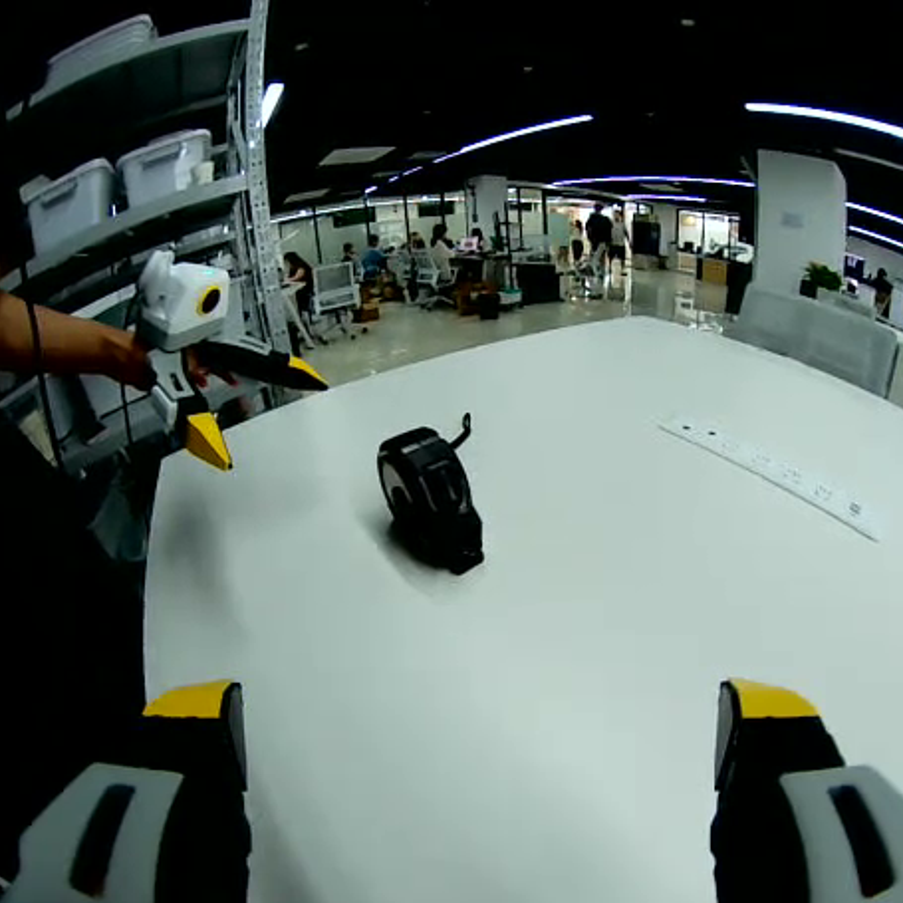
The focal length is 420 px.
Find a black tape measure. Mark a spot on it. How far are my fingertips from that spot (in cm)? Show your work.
Where the fingertips would meet: pixel (495, 681), depth: about 12.5 cm
Black tape measure: pixel (421, 471), depth: about 27.8 cm
Ahead = object depth - fingertip depth = 27.8 - 12.5 = 15.3 cm
Right of the fingertips: about -4.5 cm
Down from the fingertips: about -7.4 cm
Straight-line distance = sqrt(ahead^2 + right^2 + down^2) = sqrt(15.3^2 + (-4.5)^2 + (-7.4)^2) = 17.6 cm
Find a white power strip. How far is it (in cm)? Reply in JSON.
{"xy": [782, 475], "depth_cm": 37.2}
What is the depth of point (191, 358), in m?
0.292
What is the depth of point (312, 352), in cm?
379.7
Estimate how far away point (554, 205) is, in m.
5.250
